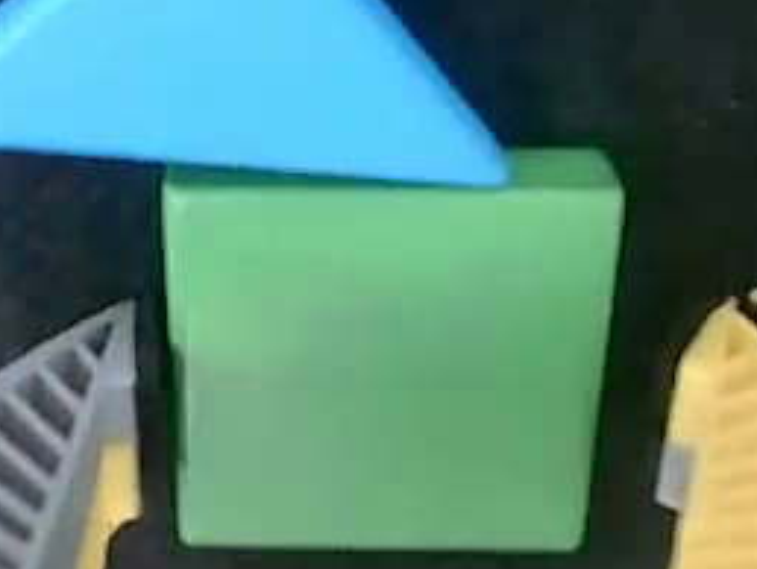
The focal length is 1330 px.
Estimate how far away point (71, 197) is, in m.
0.109
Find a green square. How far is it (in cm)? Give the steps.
Pixel: (388, 347)
Opposite edges: (174, 350), (602, 350)
Span in pixels = 602 - 174 = 428 px
Real span ≈ 3.4 cm
Depth = focal length * real span / span in pixels = 1330 * 3.4 / 428 = 10.6 cm
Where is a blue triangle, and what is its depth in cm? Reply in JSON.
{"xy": [206, 30], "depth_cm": 9.3}
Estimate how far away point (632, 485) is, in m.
0.121
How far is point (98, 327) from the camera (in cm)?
11.3
